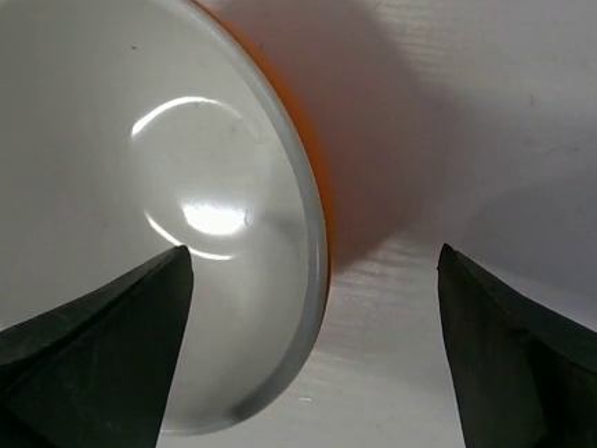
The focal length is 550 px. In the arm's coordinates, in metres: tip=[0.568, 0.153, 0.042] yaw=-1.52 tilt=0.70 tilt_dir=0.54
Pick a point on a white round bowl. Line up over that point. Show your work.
White round bowl: pixel (107, 129)
Where the gripper would land: (335, 241)
Error right in the image: about -0.069 m
Error up in the image: about 0.033 m
Image right, in the arm's axes = (cos(yaw), sin(yaw)) = (cos(-1.52), sin(-1.52)) = (0.051, -0.999)
Image up, in the arm's axes = (-sin(yaw), cos(yaw)) = (0.999, 0.051)
Move = error right * image right + error up * image up = -0.069 * (0.051, -0.999) + 0.033 * (0.999, 0.051) = (0.029, 0.071) m
New position = tip + move = (0.568, 0.153) + (0.029, 0.071) = (0.597, 0.224) m
Distance to move = sqrt(0.029^2 + 0.071^2) = 0.077 m
Lined up before moving (within 0.02 m)? 0.077 >= 0.02, so no
